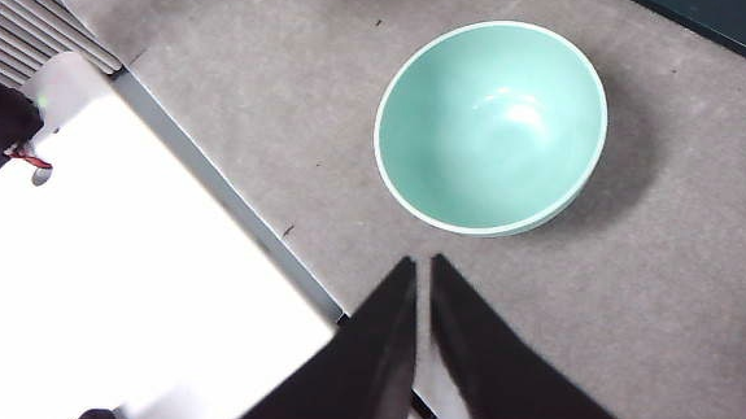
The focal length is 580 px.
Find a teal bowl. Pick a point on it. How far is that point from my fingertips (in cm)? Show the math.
Where the fingertips would meet: pixel (424, 274), depth ≈ 12.3 cm
Teal bowl: pixel (489, 136), depth ≈ 34.8 cm
Ahead = object depth − fingertip depth = 34.8 − 12.3 = 22.5 cm
Right of the fingertips ≈ 4.0 cm
Down from the fingertips ≈ -2.8 cm
Total distance = √(ahead² + right² + down²) = √(22.5² + 4.0² + (-2.8)²) = 23.0 cm
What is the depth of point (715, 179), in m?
0.304
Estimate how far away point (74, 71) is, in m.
0.499
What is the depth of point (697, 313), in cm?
28.1
